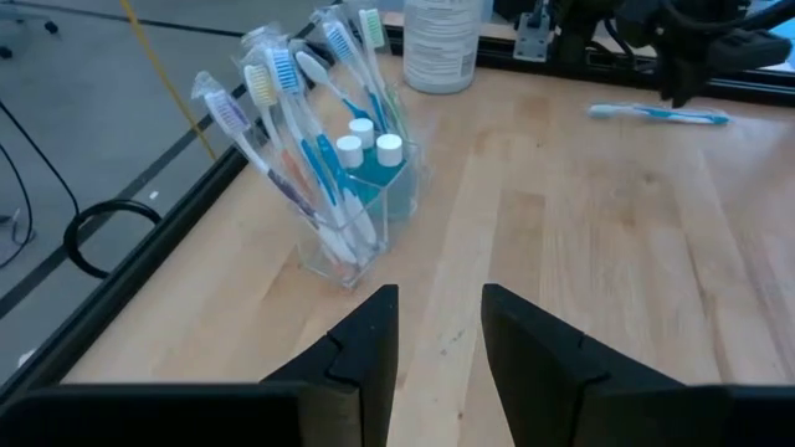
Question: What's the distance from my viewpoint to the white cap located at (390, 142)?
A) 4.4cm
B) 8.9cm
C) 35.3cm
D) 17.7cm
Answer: C)

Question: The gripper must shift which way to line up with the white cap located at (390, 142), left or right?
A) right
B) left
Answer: B)

